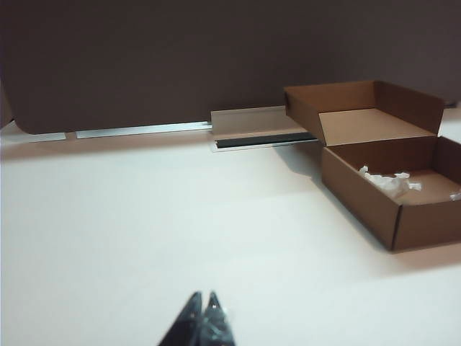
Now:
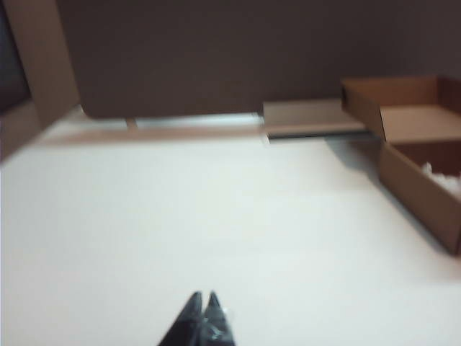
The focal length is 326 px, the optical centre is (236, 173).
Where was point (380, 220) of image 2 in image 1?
[324, 221]
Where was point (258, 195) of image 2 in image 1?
[206, 204]
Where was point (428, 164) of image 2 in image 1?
[365, 166]
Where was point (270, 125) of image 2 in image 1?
[218, 133]
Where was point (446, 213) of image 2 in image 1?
[381, 211]
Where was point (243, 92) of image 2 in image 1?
[190, 100]
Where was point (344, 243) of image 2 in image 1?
[291, 246]
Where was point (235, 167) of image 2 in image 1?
[183, 176]
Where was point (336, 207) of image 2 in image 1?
[283, 212]
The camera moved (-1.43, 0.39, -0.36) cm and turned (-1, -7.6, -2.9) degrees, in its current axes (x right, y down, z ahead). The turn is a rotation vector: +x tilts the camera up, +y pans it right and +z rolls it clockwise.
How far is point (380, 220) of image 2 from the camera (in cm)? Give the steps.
Match in image 1: (324, 221)
Lens distortion: small
Corrected for the turn = (324, 221) rotated by (1, 7.6, 2.9) degrees = (370, 223)
Disparity in x = 370 − 380 = -10 px
Pixels from centre = 370 − 236 = 134 px
Depth = (focal length × move right − pixels from centre × move ahead) / disparity = (326 × (-1.43) − 134 × (-0.36)) / (-10) = (-466.18 − (-48.24)) / (-10) = -417.94 / (-10) = 41.8 cm
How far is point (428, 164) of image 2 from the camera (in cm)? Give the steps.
Match in image 1: (365, 166)
Lens distortion: small
Corrected for the turn = (365, 166) rotated by (1, 7.6, 2.9) degrees = (419, 168)
Disparity in x = 419 − 428 = -9 px, too small to triangulate
Estimated depth ≈ 49.4 cm
